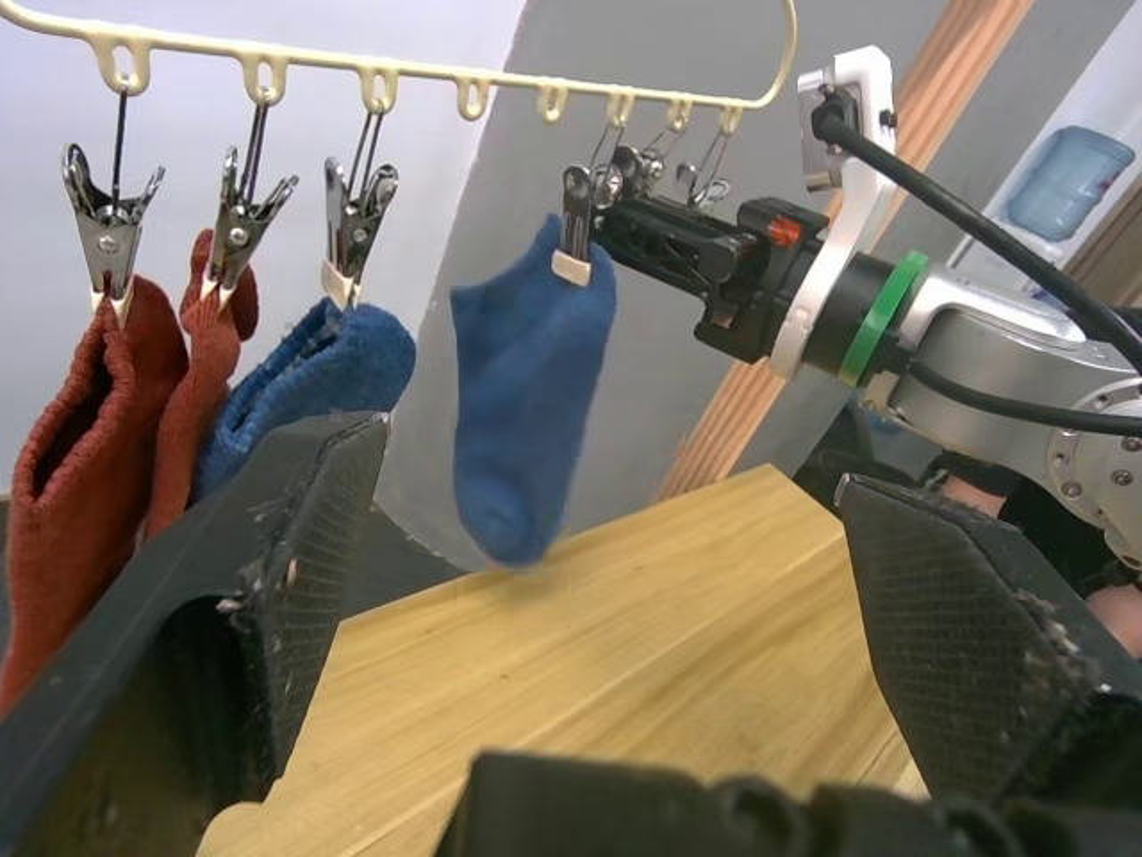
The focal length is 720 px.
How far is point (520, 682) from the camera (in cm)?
40.6
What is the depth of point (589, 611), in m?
0.469
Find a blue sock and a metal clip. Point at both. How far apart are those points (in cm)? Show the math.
Blue sock: at (532, 331), depth ≈ 34.7 cm
Metal clip: at (243, 222), depth ≈ 20.5 cm
Offset across the image ≈ 7.8 cm
Depth offset = 34.7 - 20.5 = 14.2 cm
Distance = √(offset across the image² + depth offset²) = √(7.8² + 14.2²) = 16.2 cm
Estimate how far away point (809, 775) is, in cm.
39.9
